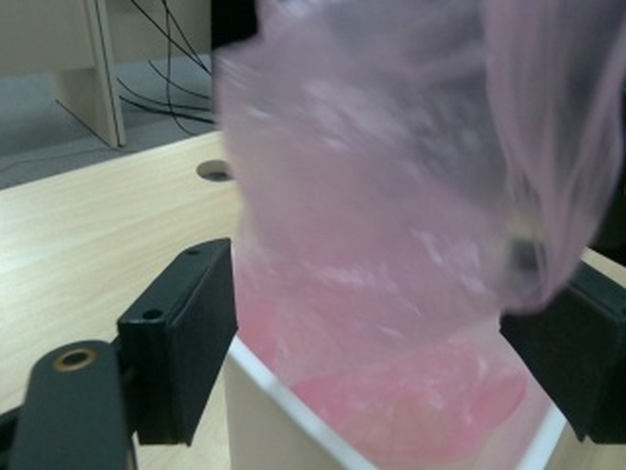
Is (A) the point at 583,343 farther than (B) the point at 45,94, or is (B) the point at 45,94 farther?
(B) the point at 45,94

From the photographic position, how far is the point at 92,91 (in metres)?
1.625

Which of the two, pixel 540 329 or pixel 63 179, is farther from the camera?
pixel 63 179

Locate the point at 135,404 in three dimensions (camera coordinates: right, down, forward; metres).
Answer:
(-0.028, 0.027, 0.068)

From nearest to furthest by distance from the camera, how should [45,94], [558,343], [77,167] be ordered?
[558,343]
[77,167]
[45,94]

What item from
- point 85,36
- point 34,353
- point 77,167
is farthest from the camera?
point 77,167

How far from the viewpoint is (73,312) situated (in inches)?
12.90

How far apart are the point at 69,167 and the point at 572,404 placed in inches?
70.76

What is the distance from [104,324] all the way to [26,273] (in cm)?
8.8

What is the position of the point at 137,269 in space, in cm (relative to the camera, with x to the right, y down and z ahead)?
(-14.9, 2.9, 37.0)

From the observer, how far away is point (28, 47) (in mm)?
1358

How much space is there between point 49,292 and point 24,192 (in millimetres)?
148

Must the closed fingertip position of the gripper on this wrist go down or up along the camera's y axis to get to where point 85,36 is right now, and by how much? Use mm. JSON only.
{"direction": "up", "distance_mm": 670}

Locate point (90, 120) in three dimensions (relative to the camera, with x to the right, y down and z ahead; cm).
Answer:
(-89.4, -46.2, 175.2)

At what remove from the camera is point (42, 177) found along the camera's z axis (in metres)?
1.514

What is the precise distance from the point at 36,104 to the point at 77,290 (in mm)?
1961

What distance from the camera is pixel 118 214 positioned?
424mm

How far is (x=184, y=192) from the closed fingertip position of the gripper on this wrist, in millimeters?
388

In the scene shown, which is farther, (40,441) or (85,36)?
(85,36)

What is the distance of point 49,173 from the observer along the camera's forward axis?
154.1 cm

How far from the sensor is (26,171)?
153.0 cm

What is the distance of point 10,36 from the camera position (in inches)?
51.70

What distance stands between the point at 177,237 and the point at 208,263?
33.7 centimetres

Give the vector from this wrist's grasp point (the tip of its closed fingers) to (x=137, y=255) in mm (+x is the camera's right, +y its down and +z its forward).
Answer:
(-170, 11, 270)

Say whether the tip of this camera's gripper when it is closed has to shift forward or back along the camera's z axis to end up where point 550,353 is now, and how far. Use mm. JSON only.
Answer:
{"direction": "back", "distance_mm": 34}

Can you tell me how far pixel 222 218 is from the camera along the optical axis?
1.443 feet

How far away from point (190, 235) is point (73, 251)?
98mm
